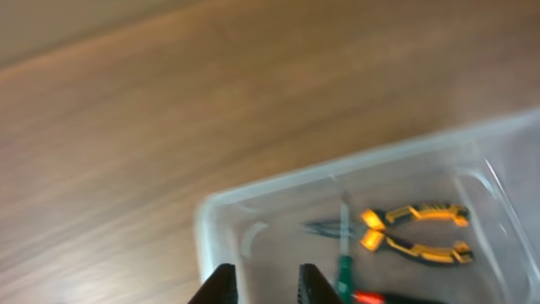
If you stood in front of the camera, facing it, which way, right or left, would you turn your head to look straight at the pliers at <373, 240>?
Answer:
left
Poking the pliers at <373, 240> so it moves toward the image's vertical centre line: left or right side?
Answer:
right
